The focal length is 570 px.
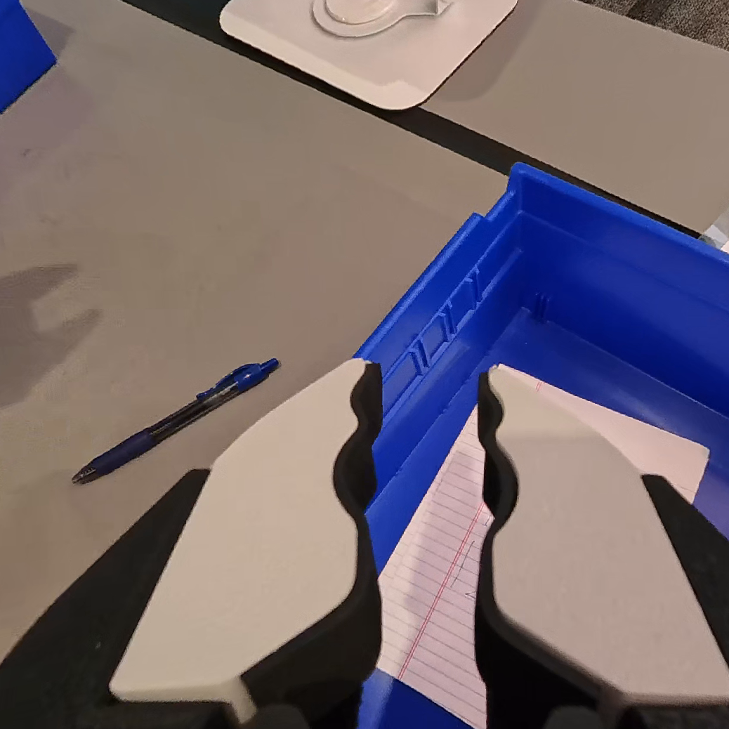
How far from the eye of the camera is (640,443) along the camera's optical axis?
0.967ft

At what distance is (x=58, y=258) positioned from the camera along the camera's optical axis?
46.4 centimetres

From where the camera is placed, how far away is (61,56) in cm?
57.8

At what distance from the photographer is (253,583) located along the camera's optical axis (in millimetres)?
73

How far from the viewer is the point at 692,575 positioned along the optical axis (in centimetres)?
6.8

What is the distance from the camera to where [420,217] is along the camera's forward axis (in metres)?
0.406

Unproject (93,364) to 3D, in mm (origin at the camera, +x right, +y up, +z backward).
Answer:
(-179, -4, -411)

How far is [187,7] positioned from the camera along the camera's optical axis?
22.53 inches

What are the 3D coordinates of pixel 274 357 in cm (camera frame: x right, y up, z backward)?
(-5.4, 0.1, -38.1)

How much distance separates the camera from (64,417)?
0.396 metres

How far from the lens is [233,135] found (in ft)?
1.586
